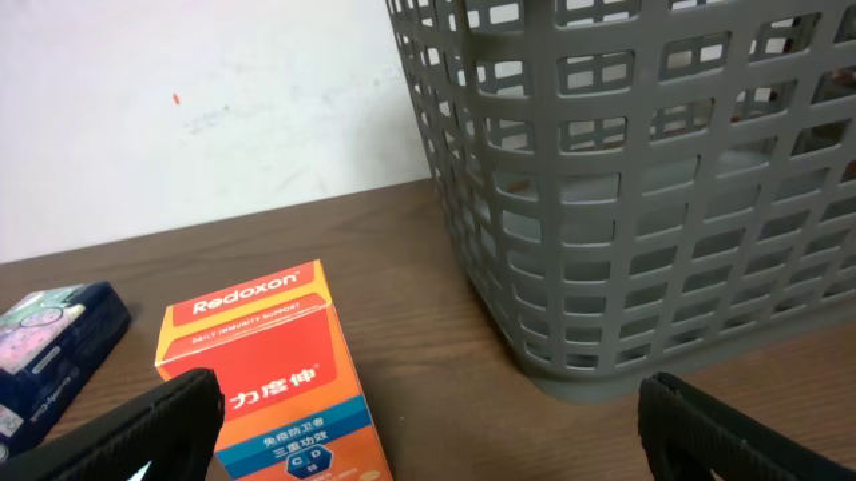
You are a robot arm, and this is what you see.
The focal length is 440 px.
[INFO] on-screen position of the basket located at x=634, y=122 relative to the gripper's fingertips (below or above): above
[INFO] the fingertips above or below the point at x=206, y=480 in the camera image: above
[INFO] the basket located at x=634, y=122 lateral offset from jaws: right by 7.5 cm
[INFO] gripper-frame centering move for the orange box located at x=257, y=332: left by 6.6 cm; down by 3.3 cm
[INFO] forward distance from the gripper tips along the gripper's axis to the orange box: 6.4 cm
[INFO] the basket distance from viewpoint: 15.8 cm
